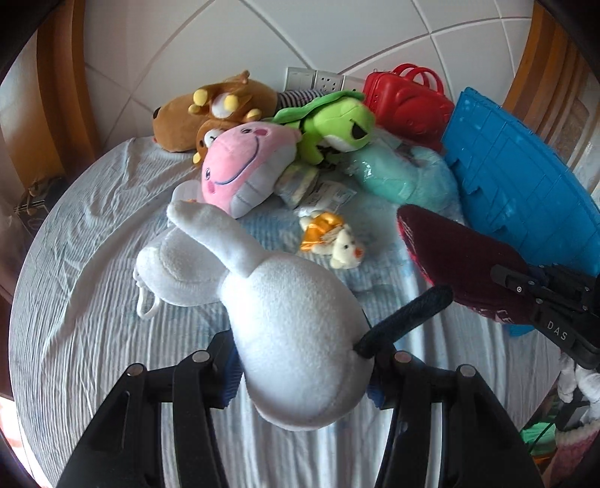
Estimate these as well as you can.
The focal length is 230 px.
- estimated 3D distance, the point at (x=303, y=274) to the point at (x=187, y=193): 339 mm
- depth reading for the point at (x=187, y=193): 347 mm
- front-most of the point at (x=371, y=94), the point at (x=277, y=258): the point at (x=277, y=258)
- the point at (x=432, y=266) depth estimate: 197 mm
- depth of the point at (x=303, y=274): 88 mm
